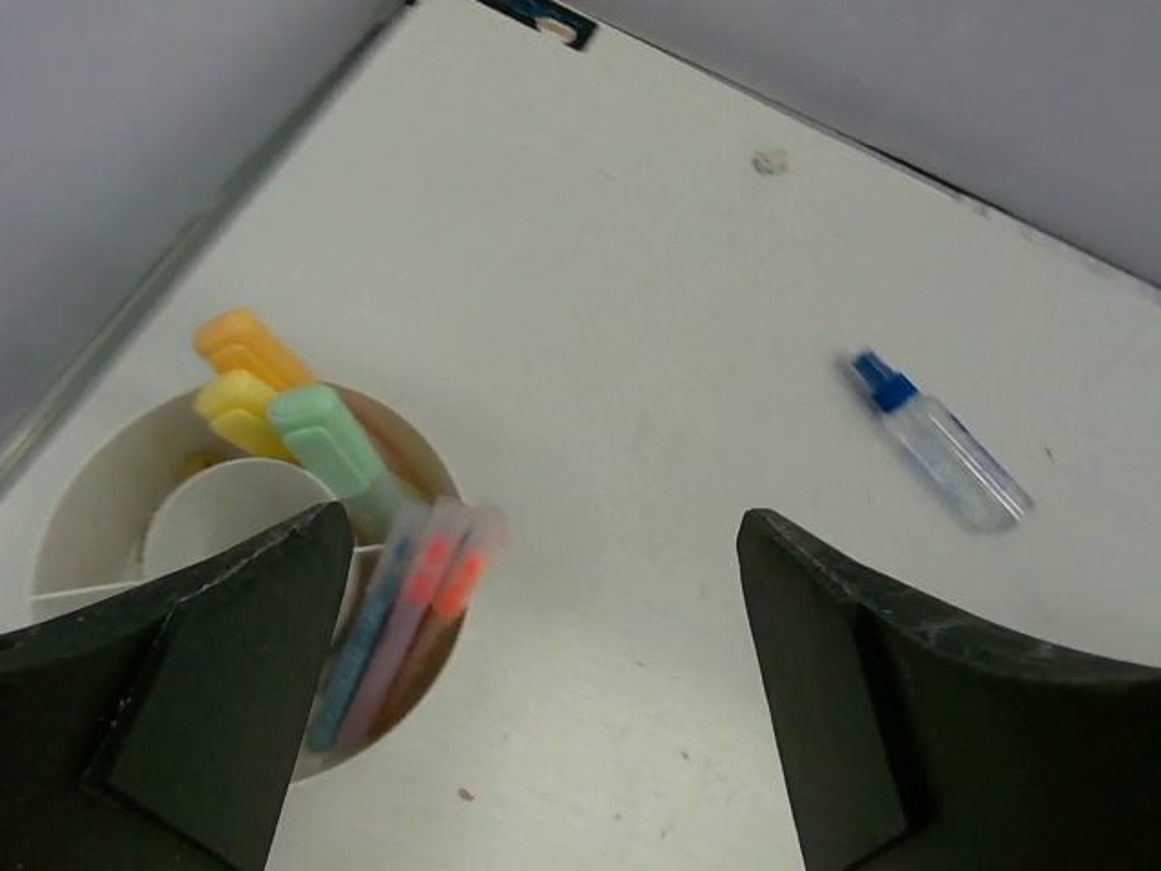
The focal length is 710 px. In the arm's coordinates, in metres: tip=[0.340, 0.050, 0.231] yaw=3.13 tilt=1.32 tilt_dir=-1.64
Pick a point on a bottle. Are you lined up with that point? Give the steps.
Bottle: at (965, 472)
Spot straight below the gripper: (456, 660)
Offset right in the picture ≈ 0.280 m
Offset up in the picture ≈ 0.109 m
Picture right, in the arm's axes = (cos(yaw), sin(yaw)) = (cos(3.13), sin(3.13)) = (-1.000, 0.012)
Picture up, in the arm's axes = (-sin(yaw), cos(yaw)) = (-0.012, -1.000)
Move = offset right * picture right + offset up * picture up = 0.280 * (-1.000, 0.012) + 0.109 * (-0.012, -1.000) = (-0.281, -0.106) m
Target = tip + move = (0.340, 0.050) + (-0.281, -0.106) = (0.059, -0.056) m
Length of the move = sqrt((-0.281)^2 + (-0.106)^2) = 0.300 m
Lined up (within 0.02 m)? 0.300 >= 0.02, so no
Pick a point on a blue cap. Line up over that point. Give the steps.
Blue cap: at (893, 389)
Spot straight below the gripper: (456, 660)
Offset right in the picture ≈ 0.242 m
Offset up in the picture ≈ 0.159 m
Picture right, in the arm's axes = (cos(yaw), sin(yaw)) = (cos(3.13), sin(3.13)) = (-1.000, 0.012)
Picture up, in the arm's axes = (-sin(yaw), cos(yaw)) = (-0.012, -1.000)
Move = offset right * picture right + offset up * picture up = 0.242 * (-1.000, 0.012) + 0.159 * (-0.012, -1.000) = (-0.244, -0.156) m
Target = tip + move = (0.340, 0.050) + (-0.244, -0.156) = (0.096, -0.106) m
Length of the move = sqrt((-0.244)^2 + (-0.156)^2) = 0.290 m
Lined up before moving (within 0.02 m)? 0.290 >= 0.02, so no
